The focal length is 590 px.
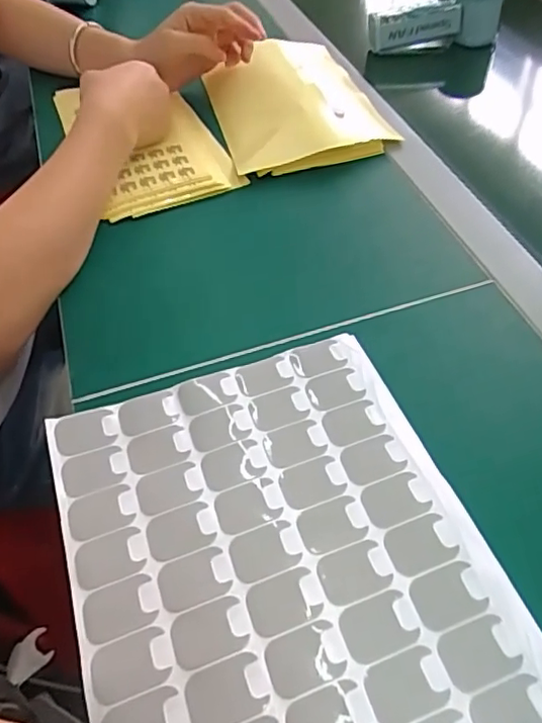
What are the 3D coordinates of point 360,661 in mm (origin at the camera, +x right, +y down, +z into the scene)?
(41, 136, 271)

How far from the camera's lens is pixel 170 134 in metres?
0.549

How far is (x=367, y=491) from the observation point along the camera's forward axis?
0.322m

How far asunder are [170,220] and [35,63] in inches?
12.93

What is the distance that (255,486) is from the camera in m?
0.329

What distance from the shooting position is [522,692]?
0.258 meters

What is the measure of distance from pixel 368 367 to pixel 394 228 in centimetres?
21.2

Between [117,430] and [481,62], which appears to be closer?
[117,430]

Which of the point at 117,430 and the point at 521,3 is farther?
the point at 521,3

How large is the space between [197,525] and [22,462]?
0.360m

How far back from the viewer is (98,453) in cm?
34.9

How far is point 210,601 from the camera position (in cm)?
29.1

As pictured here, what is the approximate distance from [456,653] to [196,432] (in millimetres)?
178

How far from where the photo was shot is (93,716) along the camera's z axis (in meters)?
0.264

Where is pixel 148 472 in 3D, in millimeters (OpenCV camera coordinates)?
(-69, 63, 339)

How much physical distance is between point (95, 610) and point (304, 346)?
7.70 inches

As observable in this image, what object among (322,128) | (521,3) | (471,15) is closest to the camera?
(322,128)

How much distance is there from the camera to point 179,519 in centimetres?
32.0

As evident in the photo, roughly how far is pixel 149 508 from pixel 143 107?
1.195 ft

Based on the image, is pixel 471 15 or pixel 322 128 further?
pixel 471 15

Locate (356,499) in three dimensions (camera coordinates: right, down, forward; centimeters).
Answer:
(4.6, 7.4, 32.0)

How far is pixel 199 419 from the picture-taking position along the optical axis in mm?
359

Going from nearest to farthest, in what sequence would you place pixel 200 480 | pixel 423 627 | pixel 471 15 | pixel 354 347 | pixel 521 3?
1. pixel 423 627
2. pixel 200 480
3. pixel 354 347
4. pixel 471 15
5. pixel 521 3
